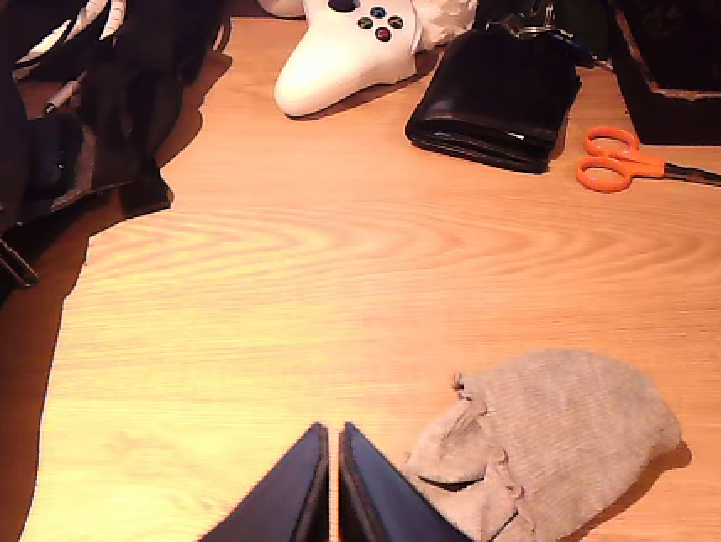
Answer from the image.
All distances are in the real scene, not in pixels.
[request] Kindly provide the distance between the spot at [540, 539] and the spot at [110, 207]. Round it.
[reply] 12 inches.
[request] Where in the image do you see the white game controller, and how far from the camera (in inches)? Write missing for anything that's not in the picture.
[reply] [353, 39], 20 inches
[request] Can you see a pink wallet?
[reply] No.
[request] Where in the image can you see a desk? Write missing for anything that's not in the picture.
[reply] [274, 300]
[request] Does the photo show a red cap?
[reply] No.
